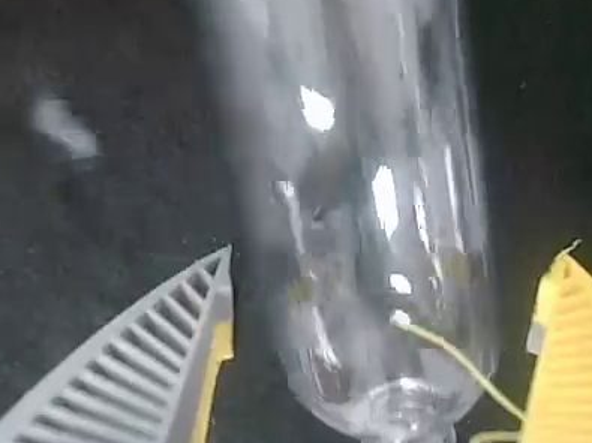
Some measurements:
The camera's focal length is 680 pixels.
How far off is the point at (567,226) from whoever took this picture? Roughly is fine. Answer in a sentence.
It's 148 millimeters away.
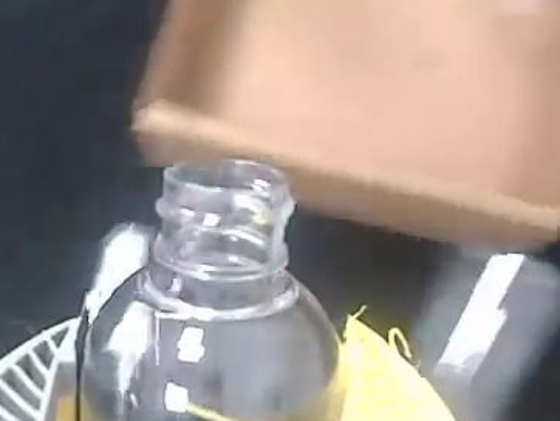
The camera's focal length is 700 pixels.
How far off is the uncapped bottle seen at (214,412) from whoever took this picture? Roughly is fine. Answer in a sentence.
It's 110 millimeters away.
